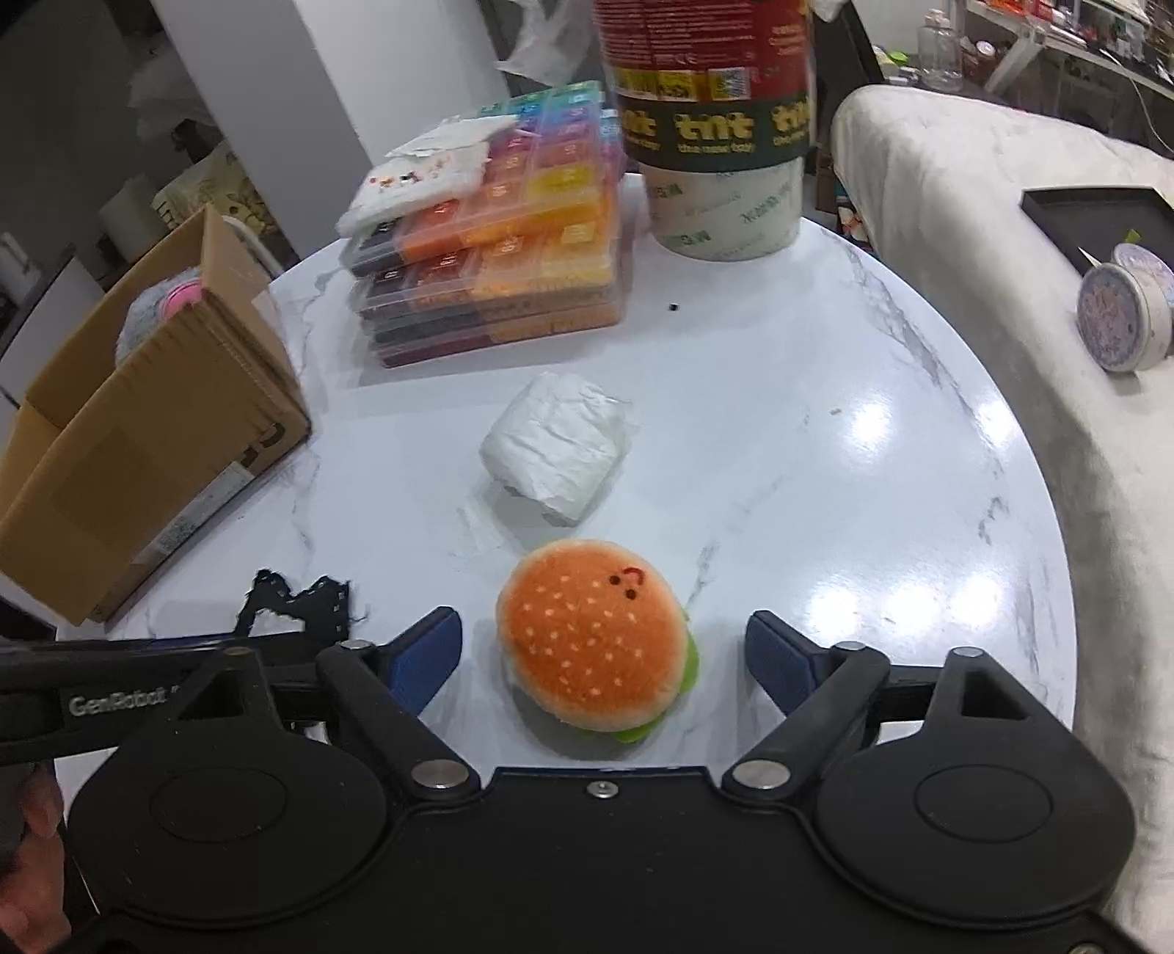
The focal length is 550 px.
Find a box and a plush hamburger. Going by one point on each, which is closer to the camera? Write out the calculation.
Box: at (144, 472), depth ≈ 18.5 cm
Plush hamburger: at (593, 630), depth ≈ 12.2 cm
Depths: 12.2 < 18.5
Closer to the camera: plush hamburger
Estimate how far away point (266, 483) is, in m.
0.240
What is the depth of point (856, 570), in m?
0.164
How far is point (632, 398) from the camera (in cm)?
22.0
